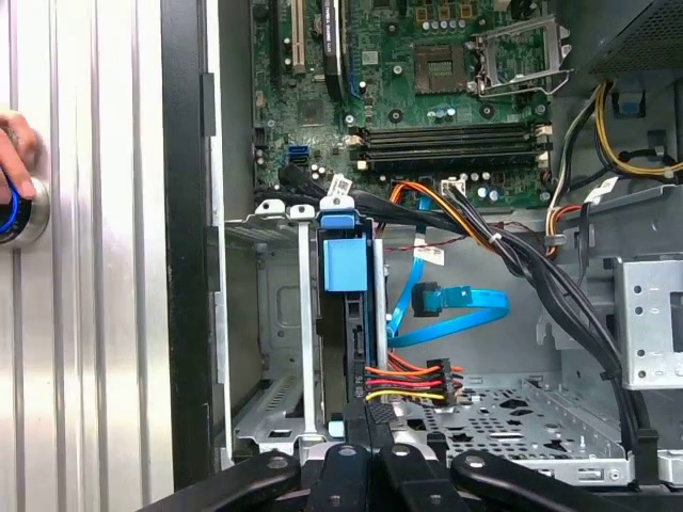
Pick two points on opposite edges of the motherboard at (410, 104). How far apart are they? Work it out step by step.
Real size ~ 24.2 cm
Edge pixels: (254, 104), (548, 104)
Size in the image = 548 - 254 = 294 px
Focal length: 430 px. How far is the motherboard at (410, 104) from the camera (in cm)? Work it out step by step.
Depth = focal length * real size / size in the image = 430 * 24.2 / 294 = 35.4 cm
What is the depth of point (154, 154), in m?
0.383
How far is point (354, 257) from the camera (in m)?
0.211
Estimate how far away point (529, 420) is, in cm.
27.3
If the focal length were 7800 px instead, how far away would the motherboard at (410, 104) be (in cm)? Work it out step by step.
Depth = focal length * real size / size in the image = 7800 * 24.2 / 294 = 642.0 cm
